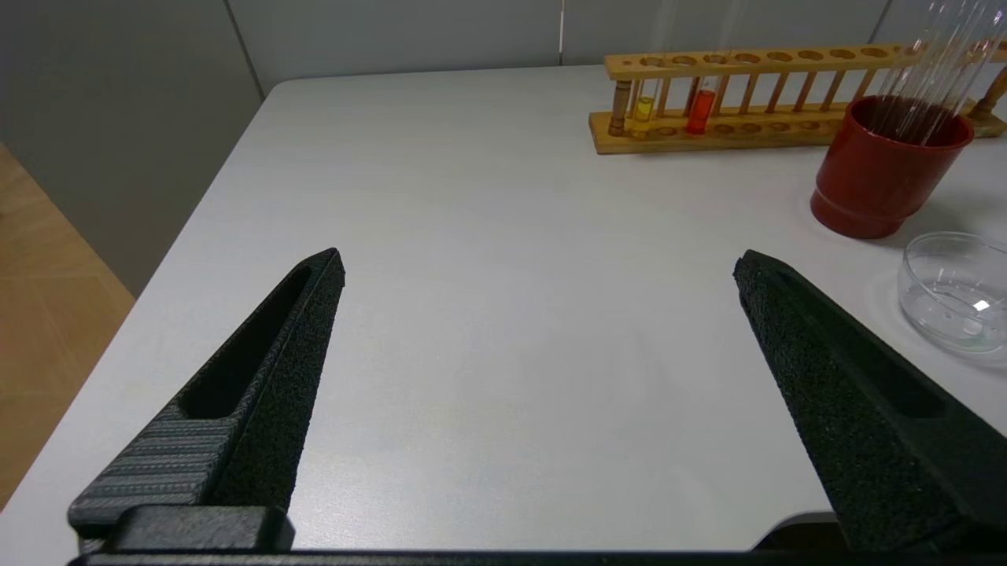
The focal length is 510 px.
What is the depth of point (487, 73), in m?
0.637
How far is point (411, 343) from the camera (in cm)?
35.8
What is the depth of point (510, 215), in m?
0.449
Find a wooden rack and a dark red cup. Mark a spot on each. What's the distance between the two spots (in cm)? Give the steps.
Wooden rack: at (802, 123), depth ≈ 50.8 cm
Dark red cup: at (879, 174), depth ≈ 37.3 cm
Gap in the image plane ≈ 8.4 cm
Depth gap = 50.8 − 37.3 = 13.5 cm
Total distance = √(gap in the image plane² + depth gap²) = √(8.4² + 13.5²) = 15.9 cm
